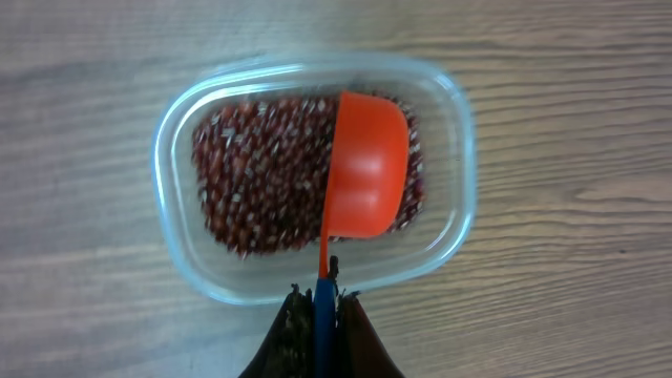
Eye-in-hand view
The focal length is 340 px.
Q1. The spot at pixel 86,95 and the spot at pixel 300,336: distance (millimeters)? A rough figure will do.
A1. 218

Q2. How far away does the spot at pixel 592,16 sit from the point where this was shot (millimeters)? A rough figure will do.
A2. 258

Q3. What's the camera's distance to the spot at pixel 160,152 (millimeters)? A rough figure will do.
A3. 150

